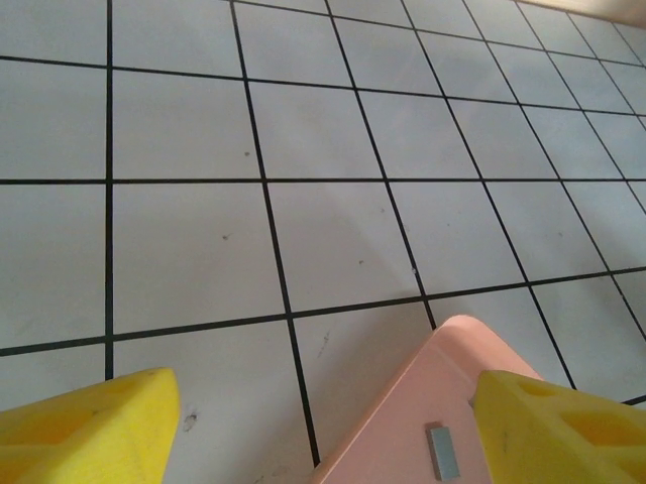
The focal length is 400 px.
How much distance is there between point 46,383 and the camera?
0.193 meters

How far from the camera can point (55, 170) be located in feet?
0.794

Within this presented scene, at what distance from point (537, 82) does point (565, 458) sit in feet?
1.677

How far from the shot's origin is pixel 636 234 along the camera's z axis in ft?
1.286

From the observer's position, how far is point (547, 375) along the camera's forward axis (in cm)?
28.4

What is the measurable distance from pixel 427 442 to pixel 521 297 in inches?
5.57

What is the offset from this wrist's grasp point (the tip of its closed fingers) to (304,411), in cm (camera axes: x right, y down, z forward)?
(-1.1, 6.0, 13.0)

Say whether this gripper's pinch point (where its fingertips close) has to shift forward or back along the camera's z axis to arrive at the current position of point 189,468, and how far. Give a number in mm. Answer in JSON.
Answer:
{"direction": "forward", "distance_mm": 101}

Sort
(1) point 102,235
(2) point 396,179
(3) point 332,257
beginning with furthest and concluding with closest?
(2) point 396,179 → (3) point 332,257 → (1) point 102,235

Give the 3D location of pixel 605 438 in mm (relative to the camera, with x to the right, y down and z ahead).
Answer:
(50, 34, 69)

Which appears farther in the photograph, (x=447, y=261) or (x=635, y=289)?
(x=635, y=289)

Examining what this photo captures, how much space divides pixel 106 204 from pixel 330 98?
0.661ft

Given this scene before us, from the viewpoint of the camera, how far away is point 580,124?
45.4 cm

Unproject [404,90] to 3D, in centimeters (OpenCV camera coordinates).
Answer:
(8.0, -14.8, 38.2)

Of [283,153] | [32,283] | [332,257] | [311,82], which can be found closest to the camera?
[32,283]

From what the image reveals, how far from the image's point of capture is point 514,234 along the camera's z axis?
339 millimetres

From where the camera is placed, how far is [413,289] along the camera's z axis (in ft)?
0.925

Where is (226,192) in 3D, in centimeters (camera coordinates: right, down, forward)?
(-6.4, -3.6, 27.2)

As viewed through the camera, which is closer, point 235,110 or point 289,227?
point 289,227

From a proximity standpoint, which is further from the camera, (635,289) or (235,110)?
(635,289)

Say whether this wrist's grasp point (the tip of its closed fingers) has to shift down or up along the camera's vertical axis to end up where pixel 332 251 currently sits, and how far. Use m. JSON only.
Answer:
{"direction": "up", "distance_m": 0.029}

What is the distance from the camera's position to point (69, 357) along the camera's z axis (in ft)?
0.659

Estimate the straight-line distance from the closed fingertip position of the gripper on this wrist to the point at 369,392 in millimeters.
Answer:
158

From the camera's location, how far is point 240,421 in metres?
0.212

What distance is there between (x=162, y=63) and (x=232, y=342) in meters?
0.223

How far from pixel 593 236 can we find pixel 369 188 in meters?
0.227

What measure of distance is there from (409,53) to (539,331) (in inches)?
11.62
